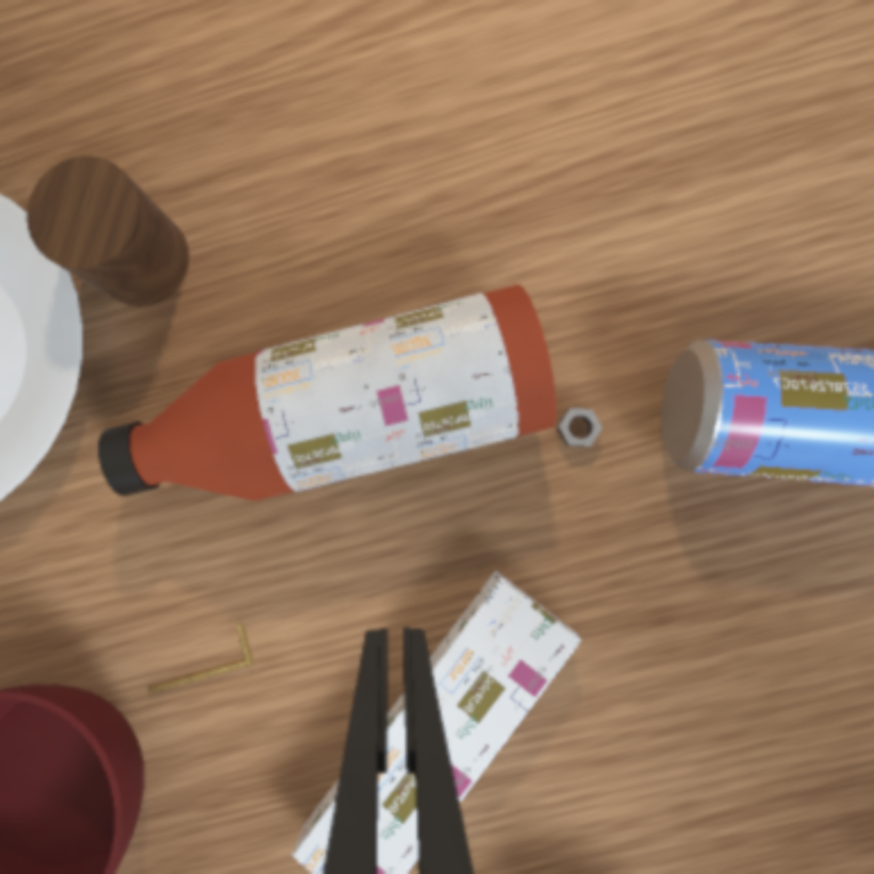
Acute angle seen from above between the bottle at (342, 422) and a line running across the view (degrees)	14
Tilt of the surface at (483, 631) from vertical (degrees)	90
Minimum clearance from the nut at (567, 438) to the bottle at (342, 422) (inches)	0.4
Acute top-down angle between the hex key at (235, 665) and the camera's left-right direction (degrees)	17
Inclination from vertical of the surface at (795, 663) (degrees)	90
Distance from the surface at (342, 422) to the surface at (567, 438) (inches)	4.1
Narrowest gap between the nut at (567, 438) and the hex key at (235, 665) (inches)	6.6
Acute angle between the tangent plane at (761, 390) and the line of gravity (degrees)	83
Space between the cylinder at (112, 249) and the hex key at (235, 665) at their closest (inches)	6.2
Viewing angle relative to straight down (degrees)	5
